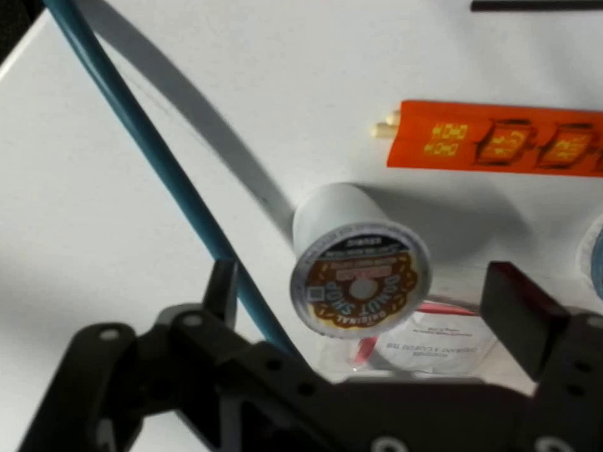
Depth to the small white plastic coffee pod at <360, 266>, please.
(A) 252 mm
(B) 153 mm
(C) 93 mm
(B)
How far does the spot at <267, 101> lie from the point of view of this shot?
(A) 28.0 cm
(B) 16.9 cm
(B)
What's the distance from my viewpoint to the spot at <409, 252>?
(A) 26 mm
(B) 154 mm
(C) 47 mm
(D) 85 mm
(B)
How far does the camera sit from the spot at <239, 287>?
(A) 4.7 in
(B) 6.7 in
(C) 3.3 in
(B)
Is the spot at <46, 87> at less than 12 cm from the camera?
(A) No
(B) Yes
(A)
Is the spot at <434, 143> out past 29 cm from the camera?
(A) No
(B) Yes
(A)
